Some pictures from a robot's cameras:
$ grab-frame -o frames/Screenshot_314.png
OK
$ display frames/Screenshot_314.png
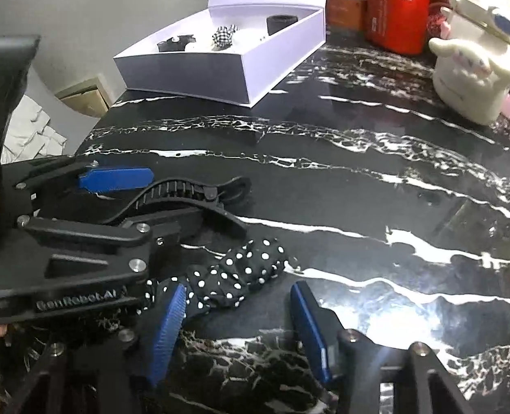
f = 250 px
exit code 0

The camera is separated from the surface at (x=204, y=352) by 4.7 inches.
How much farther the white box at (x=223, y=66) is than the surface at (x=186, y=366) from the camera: 3.5 inches.
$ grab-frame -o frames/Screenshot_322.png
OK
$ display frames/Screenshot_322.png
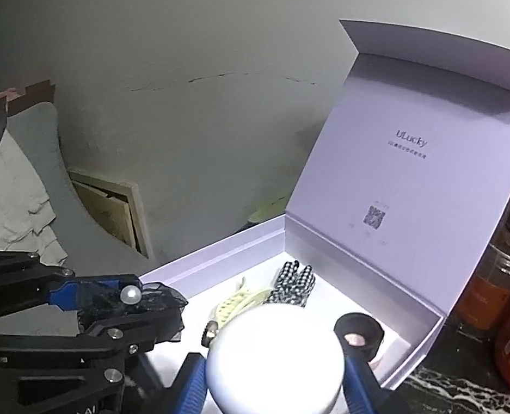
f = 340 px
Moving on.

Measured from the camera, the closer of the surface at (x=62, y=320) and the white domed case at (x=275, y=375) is the white domed case at (x=275, y=375).
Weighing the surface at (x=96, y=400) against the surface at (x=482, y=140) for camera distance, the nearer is the surface at (x=96, y=400).
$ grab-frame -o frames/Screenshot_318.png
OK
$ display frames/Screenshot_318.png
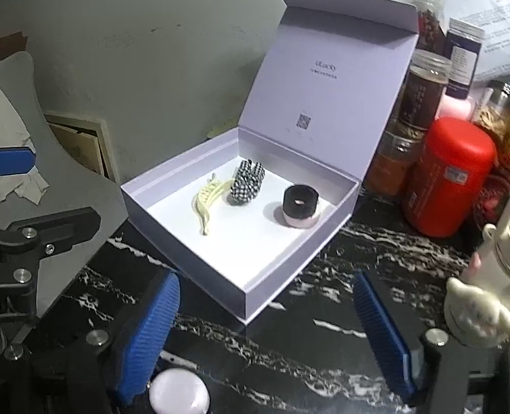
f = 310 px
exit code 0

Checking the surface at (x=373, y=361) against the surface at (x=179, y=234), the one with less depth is the surface at (x=373, y=361).
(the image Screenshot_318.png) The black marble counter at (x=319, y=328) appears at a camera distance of 11.8 inches.
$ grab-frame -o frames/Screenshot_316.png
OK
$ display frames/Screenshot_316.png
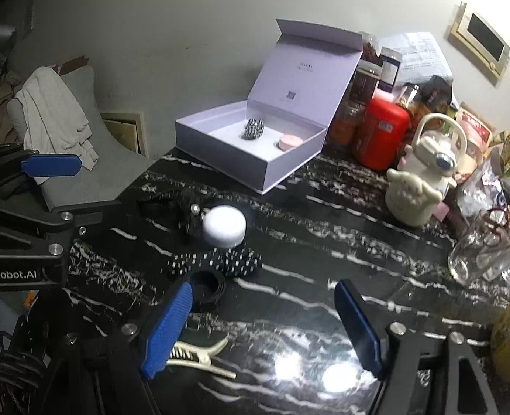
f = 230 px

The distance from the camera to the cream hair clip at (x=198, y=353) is 6.1 inches.
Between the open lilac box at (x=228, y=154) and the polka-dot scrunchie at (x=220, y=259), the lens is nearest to the polka-dot scrunchie.
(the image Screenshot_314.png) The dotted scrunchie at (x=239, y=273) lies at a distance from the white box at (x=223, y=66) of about 7.2 inches.
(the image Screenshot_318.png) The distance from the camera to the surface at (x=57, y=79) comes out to 32.5 inches.
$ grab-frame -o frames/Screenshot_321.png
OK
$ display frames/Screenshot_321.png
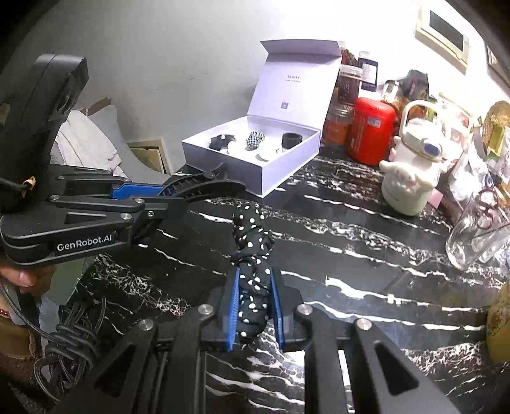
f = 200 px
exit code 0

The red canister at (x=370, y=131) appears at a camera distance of 13.5 inches.
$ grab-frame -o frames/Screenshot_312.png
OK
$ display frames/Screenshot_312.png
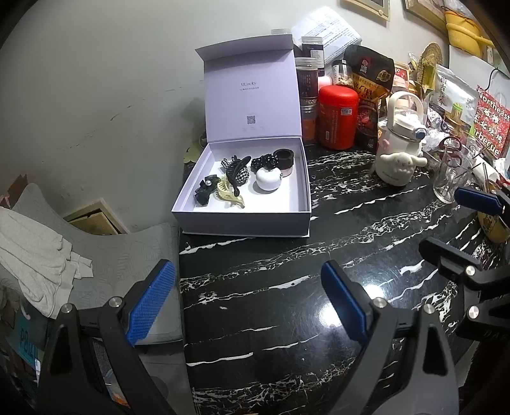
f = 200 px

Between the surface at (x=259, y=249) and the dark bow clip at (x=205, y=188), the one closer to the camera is the surface at (x=259, y=249).
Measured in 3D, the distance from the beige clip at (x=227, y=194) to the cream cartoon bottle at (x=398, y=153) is 13.4 inches.
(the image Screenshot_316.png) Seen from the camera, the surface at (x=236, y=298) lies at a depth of 8.7 inches.
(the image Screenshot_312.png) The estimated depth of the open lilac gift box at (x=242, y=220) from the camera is 11.6 inches.
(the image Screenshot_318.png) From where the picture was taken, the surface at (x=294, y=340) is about 11.4 inches away.
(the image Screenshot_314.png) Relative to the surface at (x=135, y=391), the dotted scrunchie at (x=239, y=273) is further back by 2.8 inches.
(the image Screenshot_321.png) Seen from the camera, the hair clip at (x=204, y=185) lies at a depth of 6.8 inches.
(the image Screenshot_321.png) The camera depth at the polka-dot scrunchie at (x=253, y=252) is 4.5 inches.
